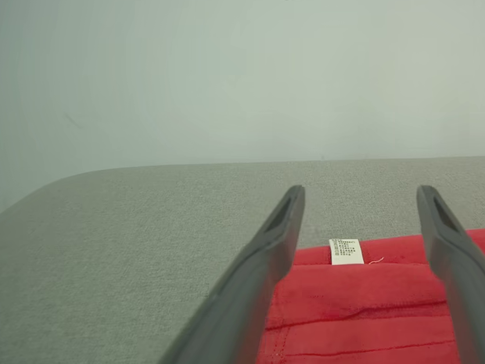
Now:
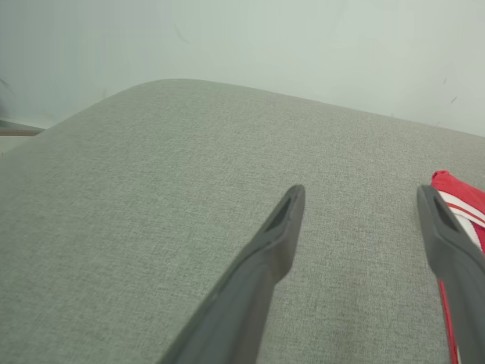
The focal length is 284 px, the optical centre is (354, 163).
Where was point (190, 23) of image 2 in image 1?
[87, 110]
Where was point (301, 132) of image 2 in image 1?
[214, 206]
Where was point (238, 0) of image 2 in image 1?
[135, 78]
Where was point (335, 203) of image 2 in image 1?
hidden
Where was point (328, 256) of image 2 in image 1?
hidden
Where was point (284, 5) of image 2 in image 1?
[184, 74]
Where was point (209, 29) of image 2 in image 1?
[109, 112]
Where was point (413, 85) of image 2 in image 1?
[333, 123]
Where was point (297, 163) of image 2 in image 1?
[209, 243]
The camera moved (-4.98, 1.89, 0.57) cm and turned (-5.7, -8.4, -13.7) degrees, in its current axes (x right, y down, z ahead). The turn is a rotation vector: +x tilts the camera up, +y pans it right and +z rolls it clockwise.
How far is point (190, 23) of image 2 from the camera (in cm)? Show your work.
Match in image 1: (87, 110)
Lens distortion: too large to triangulate
Depth ≈ 53.9 cm
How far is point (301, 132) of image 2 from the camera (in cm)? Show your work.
Match in image 1: (214, 206)
Lens distortion: small
Corrected for the turn = (214, 206) rotated by (5.7, 8.4, 13.7) degrees = (260, 149)
Shift in x = 260 - 301 = -41 px
Pixels from centre = 260 - 354 = -94 px
Depth = (focal length * move right - pixels from centre * move ahead) / shift = (284 * (-4.98) - (-94) * 0.57) / (-41) = (-1414.32 - (-53.58)) / (-41) = -1360.74 / (-41) = 33.2 cm
